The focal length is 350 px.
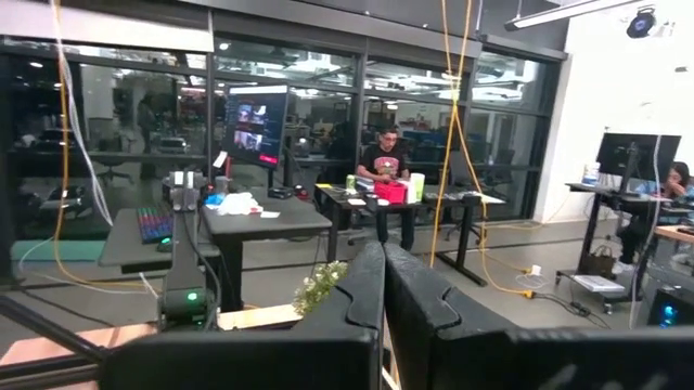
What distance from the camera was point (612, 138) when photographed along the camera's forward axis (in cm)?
297.5

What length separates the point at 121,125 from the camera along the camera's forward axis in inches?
125.95

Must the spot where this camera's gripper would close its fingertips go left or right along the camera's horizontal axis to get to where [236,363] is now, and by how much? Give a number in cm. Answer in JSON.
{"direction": "left", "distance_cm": 2.2}

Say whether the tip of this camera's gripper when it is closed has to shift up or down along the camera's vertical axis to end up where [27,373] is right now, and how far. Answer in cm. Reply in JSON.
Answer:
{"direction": "down", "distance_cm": 32.7}

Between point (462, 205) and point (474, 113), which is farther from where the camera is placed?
point (474, 113)

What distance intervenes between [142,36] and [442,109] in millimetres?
3248

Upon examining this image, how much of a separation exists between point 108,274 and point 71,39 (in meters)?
1.868

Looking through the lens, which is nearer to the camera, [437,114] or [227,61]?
[227,61]

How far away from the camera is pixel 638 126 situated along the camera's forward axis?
4763 mm

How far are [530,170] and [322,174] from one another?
344.0 centimetres

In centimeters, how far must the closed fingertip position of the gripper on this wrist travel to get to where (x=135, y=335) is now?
92.3

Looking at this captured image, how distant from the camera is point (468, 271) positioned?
330.8 centimetres

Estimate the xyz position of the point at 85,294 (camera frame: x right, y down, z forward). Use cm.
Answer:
(-193.7, 71.5, 250.0)

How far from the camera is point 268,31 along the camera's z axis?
3312mm

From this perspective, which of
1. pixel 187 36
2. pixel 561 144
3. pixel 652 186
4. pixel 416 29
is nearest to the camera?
pixel 652 186

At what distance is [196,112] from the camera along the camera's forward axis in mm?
3402

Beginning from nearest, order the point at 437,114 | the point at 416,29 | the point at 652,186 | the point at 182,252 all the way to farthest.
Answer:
the point at 182,252, the point at 652,186, the point at 416,29, the point at 437,114

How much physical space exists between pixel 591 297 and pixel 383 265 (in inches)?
148.04

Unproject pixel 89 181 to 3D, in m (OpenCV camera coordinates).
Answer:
(-2.359, -0.121, 3.097)

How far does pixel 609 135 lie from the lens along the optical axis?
3003 millimetres

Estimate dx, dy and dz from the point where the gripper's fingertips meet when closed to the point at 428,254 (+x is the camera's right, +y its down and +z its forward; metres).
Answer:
(0.788, 0.610, 3.625)

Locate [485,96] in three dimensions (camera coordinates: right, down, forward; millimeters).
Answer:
(1778, -1328, 4733)

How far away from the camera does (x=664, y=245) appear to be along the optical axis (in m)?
2.465

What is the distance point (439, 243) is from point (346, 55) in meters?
2.334

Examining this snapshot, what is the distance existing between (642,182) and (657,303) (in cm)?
92.1

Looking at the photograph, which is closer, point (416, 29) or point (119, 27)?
point (119, 27)

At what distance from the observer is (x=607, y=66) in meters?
4.762
